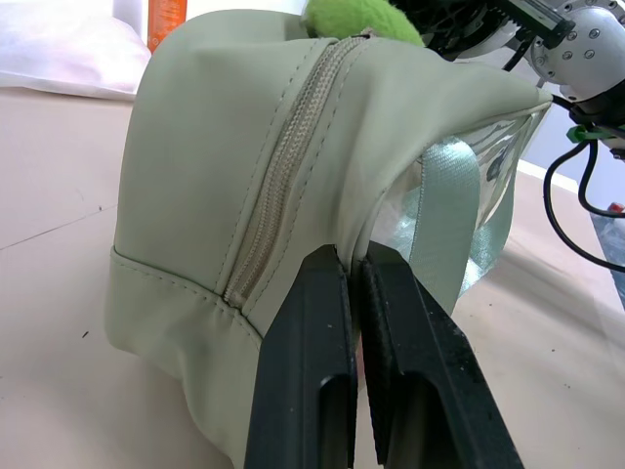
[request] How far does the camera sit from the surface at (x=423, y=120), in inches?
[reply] 4.0 inches
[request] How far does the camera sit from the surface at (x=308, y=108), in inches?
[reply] 4.0 inches
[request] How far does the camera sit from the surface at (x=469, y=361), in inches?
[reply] 2.4 inches
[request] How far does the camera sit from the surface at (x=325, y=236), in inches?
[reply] 4.0 inches
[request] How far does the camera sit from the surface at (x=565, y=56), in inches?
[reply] 10.2 inches
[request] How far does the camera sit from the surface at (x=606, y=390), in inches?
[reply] 9.9 inches
